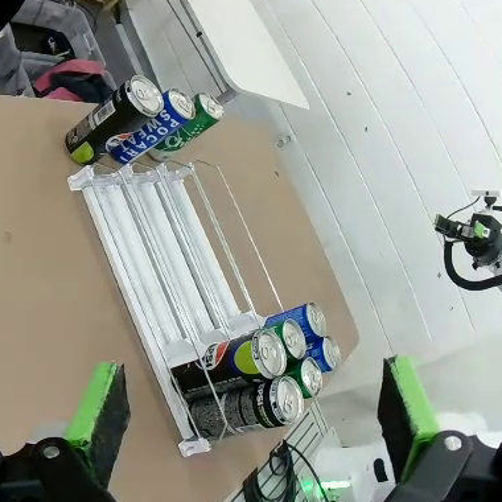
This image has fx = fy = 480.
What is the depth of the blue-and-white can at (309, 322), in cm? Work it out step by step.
Real size ≈ 6.7 cm
Edge pixels: (282, 311), (326, 330)
Size in pixels = √((326 - 282)² + (330 - 311)²) = 48 px
Depth = focal length · real size / size in pixels = 480 · 6.7 / 48 = 67.0 cm
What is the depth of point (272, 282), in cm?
87.4
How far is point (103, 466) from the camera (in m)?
0.108
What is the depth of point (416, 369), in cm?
180.7
